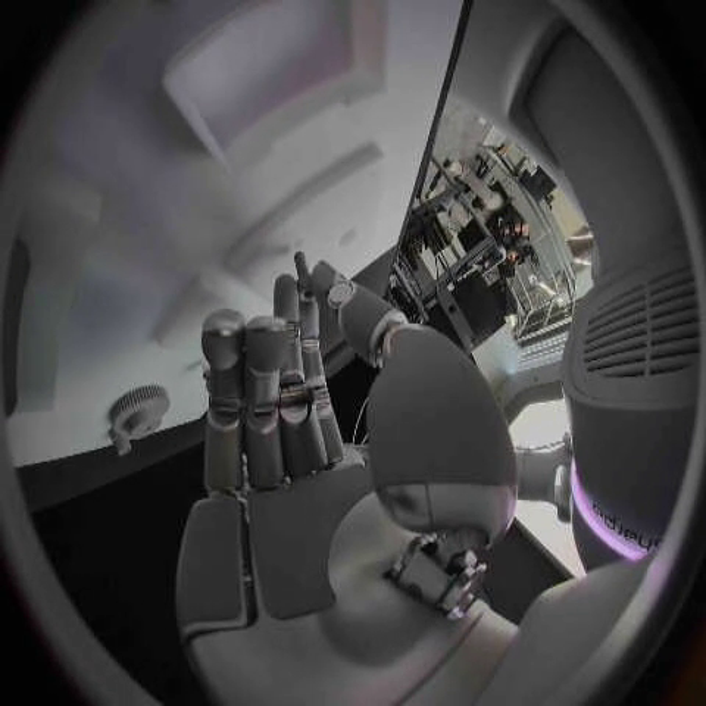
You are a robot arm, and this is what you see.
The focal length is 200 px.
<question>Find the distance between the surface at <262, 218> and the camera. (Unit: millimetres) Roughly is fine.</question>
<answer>98 millimetres</answer>
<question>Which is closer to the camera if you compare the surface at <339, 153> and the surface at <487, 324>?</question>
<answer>the surface at <339, 153></answer>
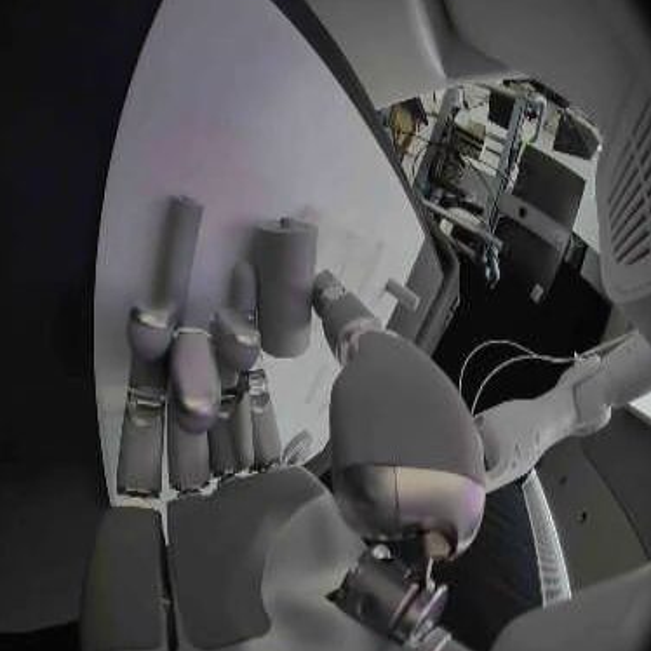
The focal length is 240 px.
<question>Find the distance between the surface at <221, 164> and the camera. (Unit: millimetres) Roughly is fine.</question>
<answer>89 millimetres</answer>
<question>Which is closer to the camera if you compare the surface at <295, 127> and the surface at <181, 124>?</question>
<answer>the surface at <181, 124></answer>
